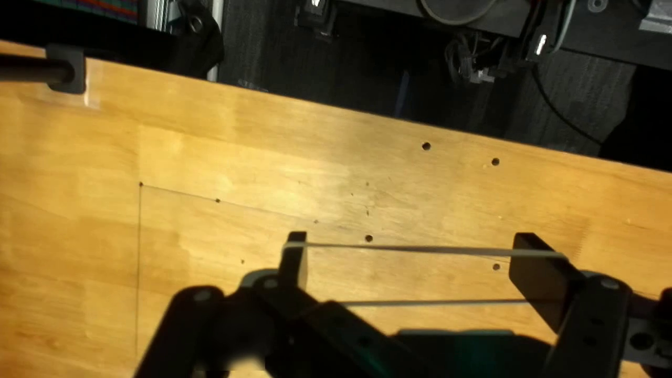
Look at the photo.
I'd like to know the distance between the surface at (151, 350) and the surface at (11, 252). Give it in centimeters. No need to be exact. I'd say 62 centimetres.
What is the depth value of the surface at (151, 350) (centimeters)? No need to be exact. I'd estimate 9 centimetres.
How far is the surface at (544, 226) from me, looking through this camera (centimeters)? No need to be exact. It's about 45 centimetres away.
